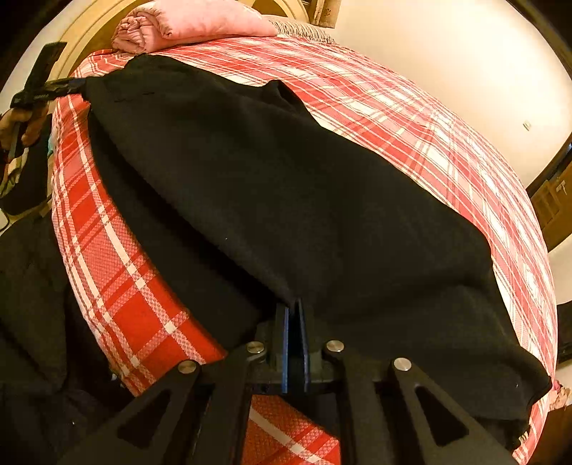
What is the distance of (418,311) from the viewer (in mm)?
137

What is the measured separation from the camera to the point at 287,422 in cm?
9.8

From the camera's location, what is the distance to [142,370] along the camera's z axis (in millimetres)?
95

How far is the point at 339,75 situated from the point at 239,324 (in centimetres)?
58.1

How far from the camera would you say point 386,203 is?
6.30 inches

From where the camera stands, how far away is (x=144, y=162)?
145 millimetres

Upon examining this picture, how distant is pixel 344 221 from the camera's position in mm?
152

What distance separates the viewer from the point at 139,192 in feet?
0.482

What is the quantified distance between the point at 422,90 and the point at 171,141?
129.8 centimetres

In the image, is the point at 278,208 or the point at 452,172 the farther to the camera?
the point at 452,172

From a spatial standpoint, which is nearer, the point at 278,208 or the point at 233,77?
the point at 278,208

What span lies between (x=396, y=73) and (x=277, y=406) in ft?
4.797

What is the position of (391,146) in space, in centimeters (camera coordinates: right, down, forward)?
(14.6, -14.0, 26.3)

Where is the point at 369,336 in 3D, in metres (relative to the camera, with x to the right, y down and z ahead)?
(0.052, 0.058, 0.125)

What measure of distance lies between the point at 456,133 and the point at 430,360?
708 mm

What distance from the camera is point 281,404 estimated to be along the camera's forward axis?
103 millimetres

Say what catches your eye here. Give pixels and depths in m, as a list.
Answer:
- pants (304, 200): 0.156 m
